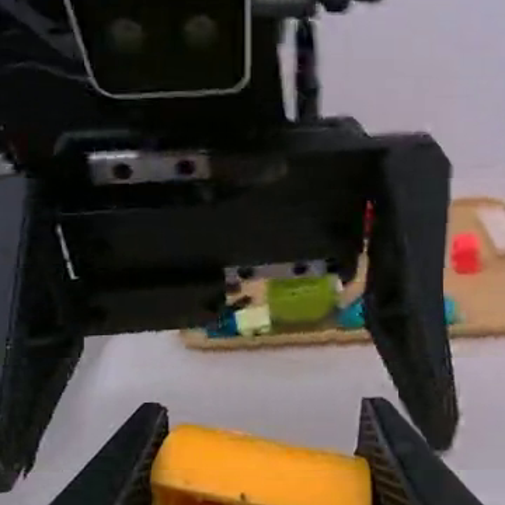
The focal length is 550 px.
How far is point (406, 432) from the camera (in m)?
0.077
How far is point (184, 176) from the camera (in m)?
0.169
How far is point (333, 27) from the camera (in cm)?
76.1
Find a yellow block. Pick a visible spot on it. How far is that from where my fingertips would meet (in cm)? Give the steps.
Where the fingertips would meet: at (269, 431), depth: about 9.5 cm
Yellow block: at (237, 495), depth: about 7.5 cm
Ahead = object depth - fingertip depth = 7.5 - 9.5 = -2.0 cm
Right of the fingertips: about -0.4 cm
Down from the fingertips: about 0.1 cm
Total distance = sqrt(ahead^2 + right^2 + down^2) = sqrt((-2.0)^2 + (-0.4)^2 + 0.1^2) = 2.0 cm
